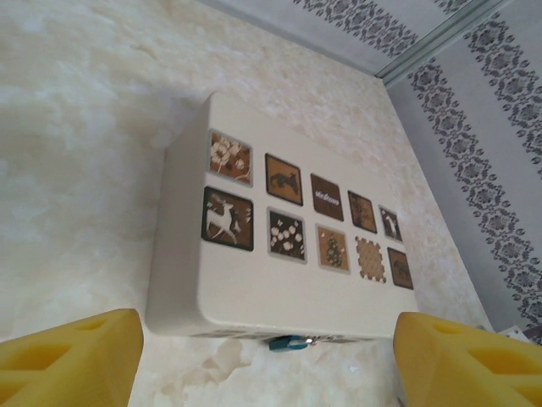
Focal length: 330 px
Between the box located at (254, 292) and the padlock located at (291, 342), which is at greater depth? The padlock
Between the spot at (527, 182) and the spot at (174, 120), which is at greater depth? The spot at (527, 182)
Between the spot at (280, 301) and the spot at (141, 344), which is at greater depth? The spot at (280, 301)
Between the spot at (78, 286) and the spot at (427, 246), which is at greater depth? The spot at (427, 246)
